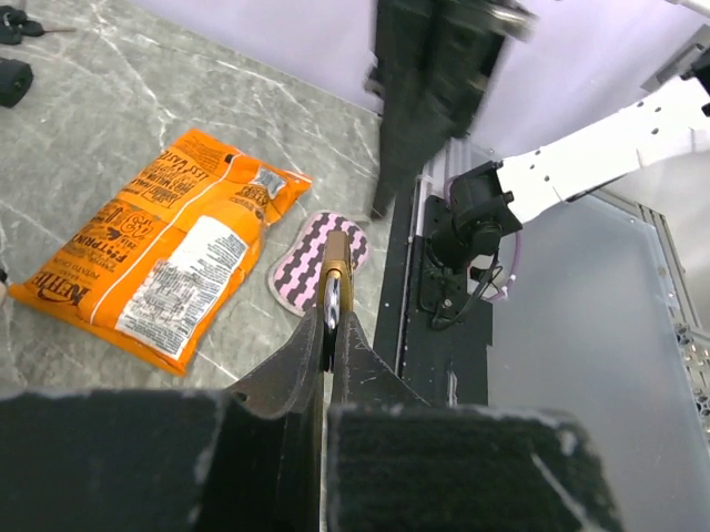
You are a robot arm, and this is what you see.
Operator: 0.088 m — is the padlock at x=332, y=290 closer than that to the camera?
Robot: No
Operator: Is the surface at x=166, y=347 nearer the camera than the surface at x=262, y=248, or is it the reverse?
Robot: The surface at x=166, y=347
Operator: Check the photo: how much farther is the surface at x=505, y=299 than the surface at x=271, y=320?
Robot: Approximately 0.144 m
Operator: How far away does the surface at x=662, y=347 sit from the point where this was shot?
Robot: Approximately 0.705 m
Operator: Tell me if the surface at x=232, y=160 is beyond 0.7 m from the camera.
Robot: No
Operator: Checking: how far is the surface at x=662, y=347 from the padlock at x=332, y=290?
Robot: Approximately 0.774 m
Operator: What distance separates the surface at x=338, y=73 from the camera?
Robot: Approximately 0.716 m
Operator: The surface at x=232, y=160 from the surface at x=262, y=248, distance?
Robot: Approximately 0.112 m
